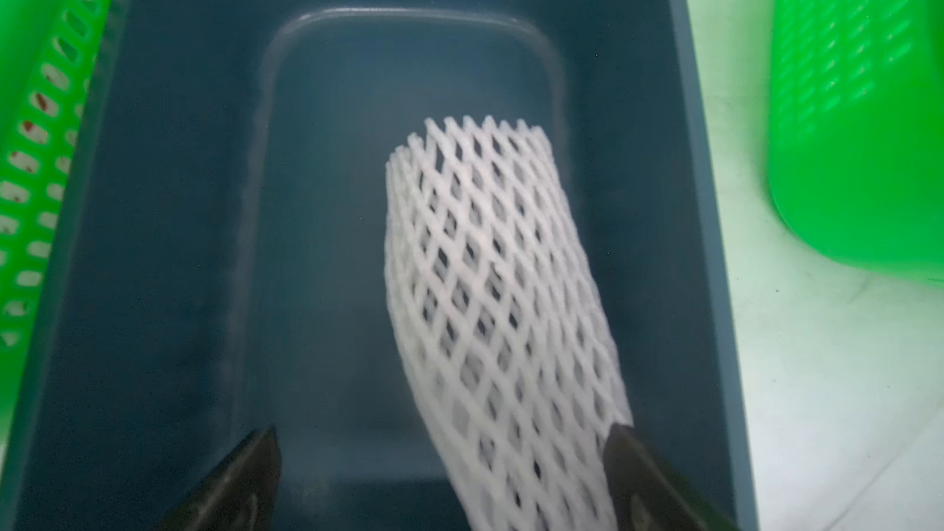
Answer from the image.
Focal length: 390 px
Operator: Give the straight-line distance between the dark blue bin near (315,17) and the tool tip. Use mm. Just the number.
Robot: 167
